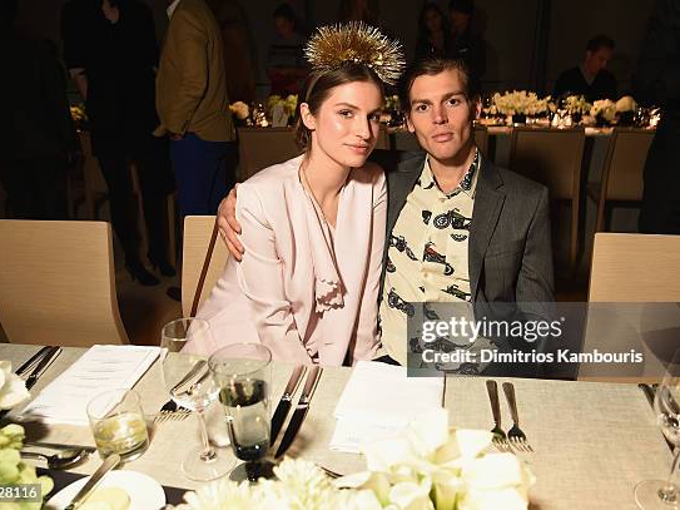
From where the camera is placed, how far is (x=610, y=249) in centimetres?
170

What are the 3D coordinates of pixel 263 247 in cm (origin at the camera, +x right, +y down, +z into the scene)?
(-23, -2, 171)

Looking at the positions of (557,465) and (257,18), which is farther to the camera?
(257,18)

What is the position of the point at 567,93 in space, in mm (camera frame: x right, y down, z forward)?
(1960, -1390, 4811)

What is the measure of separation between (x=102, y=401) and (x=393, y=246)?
1.05 meters

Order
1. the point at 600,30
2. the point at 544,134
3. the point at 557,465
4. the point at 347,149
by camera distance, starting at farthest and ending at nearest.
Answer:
the point at 600,30, the point at 544,134, the point at 347,149, the point at 557,465

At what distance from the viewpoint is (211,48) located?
3439 millimetres

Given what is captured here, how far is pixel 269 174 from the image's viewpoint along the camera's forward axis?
178cm

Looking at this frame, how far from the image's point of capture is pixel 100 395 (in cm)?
110

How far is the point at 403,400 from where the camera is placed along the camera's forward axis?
119 centimetres

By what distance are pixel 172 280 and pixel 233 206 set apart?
2.46 m

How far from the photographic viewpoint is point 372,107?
168cm

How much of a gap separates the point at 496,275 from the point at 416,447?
1.20m

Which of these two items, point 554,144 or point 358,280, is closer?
point 358,280

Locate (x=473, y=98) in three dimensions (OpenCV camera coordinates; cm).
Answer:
(43, -50, 178)

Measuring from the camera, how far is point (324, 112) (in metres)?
1.69

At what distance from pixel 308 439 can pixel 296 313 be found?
0.71 metres

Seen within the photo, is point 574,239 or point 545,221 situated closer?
point 545,221

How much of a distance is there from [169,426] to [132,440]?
0.09 m

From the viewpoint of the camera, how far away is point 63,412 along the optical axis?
1.17 meters

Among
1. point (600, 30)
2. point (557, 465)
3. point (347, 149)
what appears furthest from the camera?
point (600, 30)

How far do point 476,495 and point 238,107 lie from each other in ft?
14.0

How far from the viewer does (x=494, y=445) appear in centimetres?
107
